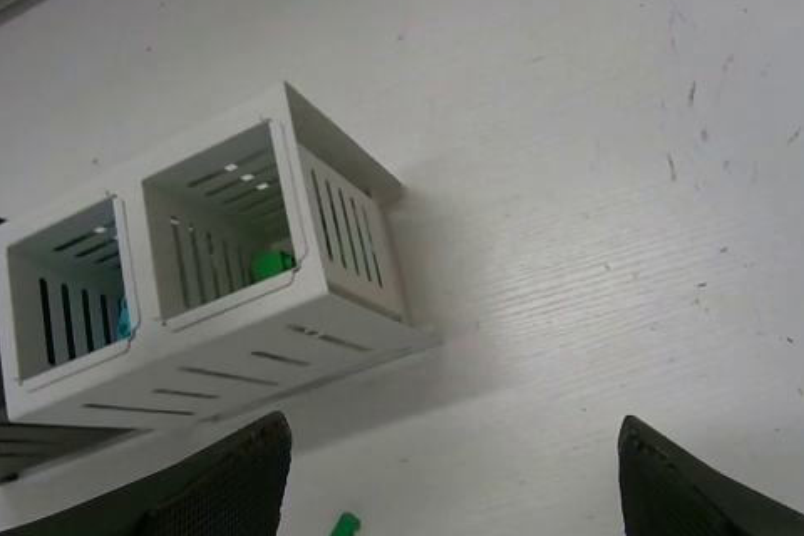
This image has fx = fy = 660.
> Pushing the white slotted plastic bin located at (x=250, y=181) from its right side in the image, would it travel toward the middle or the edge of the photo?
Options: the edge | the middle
the edge
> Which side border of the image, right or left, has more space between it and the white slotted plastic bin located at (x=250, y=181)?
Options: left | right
right
